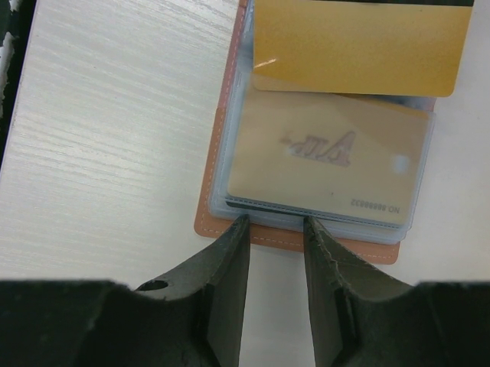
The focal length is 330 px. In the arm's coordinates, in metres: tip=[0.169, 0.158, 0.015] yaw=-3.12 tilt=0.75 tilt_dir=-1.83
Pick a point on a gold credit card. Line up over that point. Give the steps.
Gold credit card: at (358, 46)
Going straight down, the gripper lands at: (275, 221)
Gap right in the picture ≈ 0.030 m
Gap up in the picture ≈ 0.073 m
Picture right, in the arm's axes = (cos(yaw), sin(yaw)) = (cos(-3.12), sin(-3.12)) = (-1.000, -0.022)
Picture up, in the arm's axes = (-sin(yaw), cos(yaw)) = (0.022, -1.000)
Move = gap right * picture right + gap up * picture up = 0.030 * (-1.000, -0.022) + 0.073 * (0.022, -1.000) = (-0.028, -0.074) m
New position = tip + move = (0.169, 0.158) + (-0.028, -0.074) = (0.141, 0.084) m
Distance to move = sqrt((-0.028)^2 + (-0.074)^2) = 0.079 m
Already lined up (within 0.02 m)? 0.079 >= 0.02, so no
